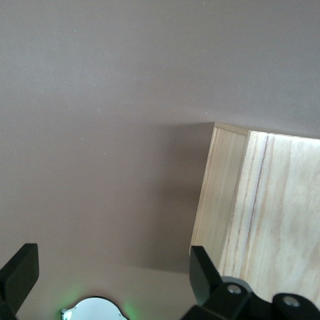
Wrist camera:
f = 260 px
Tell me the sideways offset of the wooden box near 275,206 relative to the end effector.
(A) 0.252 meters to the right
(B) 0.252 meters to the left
A

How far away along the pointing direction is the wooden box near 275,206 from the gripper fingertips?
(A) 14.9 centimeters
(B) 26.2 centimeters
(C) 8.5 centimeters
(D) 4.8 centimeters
B

